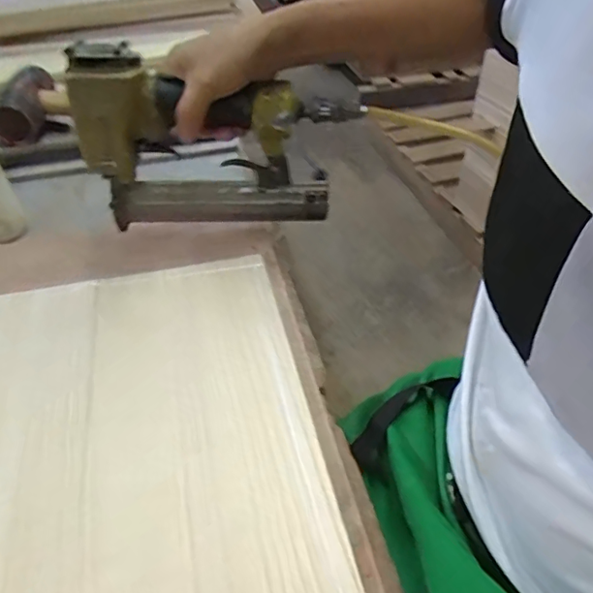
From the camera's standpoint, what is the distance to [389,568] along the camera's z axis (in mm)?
320

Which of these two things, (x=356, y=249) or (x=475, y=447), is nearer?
(x=475, y=447)

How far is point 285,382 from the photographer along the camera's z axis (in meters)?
0.405

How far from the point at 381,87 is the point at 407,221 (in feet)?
3.252

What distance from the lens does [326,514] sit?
32.1cm

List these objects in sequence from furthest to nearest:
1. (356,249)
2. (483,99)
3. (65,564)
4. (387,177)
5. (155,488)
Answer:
1. (387,177)
2. (356,249)
3. (483,99)
4. (155,488)
5. (65,564)

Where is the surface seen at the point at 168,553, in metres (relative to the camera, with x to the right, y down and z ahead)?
(-0.072, 0.144, 0.307)

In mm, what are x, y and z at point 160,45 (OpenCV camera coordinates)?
(-276, -510, 1109)

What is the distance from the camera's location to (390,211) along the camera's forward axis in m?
1.904

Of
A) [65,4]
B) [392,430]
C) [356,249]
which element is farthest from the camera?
[356,249]

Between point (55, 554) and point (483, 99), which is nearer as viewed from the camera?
point (55, 554)

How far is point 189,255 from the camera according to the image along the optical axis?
54.2 cm

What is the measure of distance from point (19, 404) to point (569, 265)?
0.365 metres

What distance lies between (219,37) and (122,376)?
0.289m

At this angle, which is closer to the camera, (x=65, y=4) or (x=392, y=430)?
(x=392, y=430)

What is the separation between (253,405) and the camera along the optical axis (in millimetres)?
389

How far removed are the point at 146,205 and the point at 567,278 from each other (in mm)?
412

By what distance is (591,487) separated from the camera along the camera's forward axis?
0.761ft

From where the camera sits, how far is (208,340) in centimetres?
44.0

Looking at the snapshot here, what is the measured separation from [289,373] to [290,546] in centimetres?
13.3

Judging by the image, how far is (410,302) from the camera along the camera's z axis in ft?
4.941

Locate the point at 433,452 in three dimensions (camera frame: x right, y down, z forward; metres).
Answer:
(0.100, 0.114, 0.400)

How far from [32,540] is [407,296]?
129.5cm
